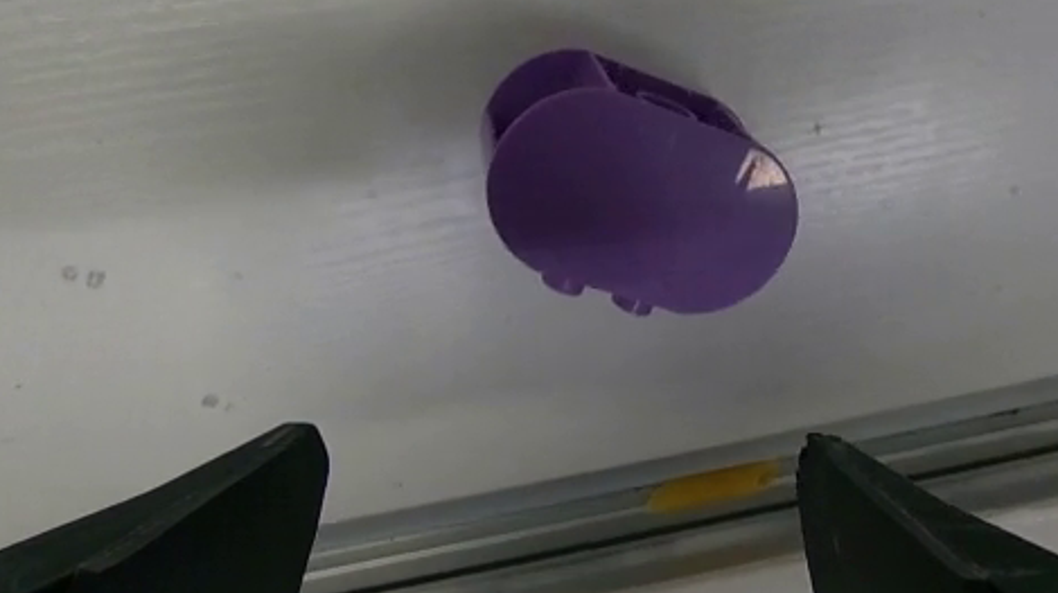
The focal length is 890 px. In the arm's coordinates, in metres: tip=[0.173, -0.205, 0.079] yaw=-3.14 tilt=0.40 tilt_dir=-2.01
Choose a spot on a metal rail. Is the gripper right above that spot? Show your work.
Metal rail: at (912, 440)
Spot straight below the gripper: (512, 275)
Offset right in the picture ≈ 0.114 m
Offset up in the picture ≈ -0.062 m
Picture right, in the arm's axes = (cos(yaw), sin(yaw)) = (cos(-3.14), sin(-3.14)) = (-1.000, -0.002)
Picture up, in the arm's axes = (-sin(yaw), cos(yaw)) = (0.002, -1.000)
Move = offset right · picture right + offset up · picture up = 0.114 · (-1.000, -0.002) + (-0.062) · (0.002, -1.000) = (-0.114, 0.062) m
Goal = tip + move = (0.173, -0.205) + (-0.114, 0.062) = (0.059, -0.143) m
Distance to move = √((-0.114)² + 0.062²) = 0.130 m
Lined up (within 0.02 m)? 0.130 ≥ 0.02, so no
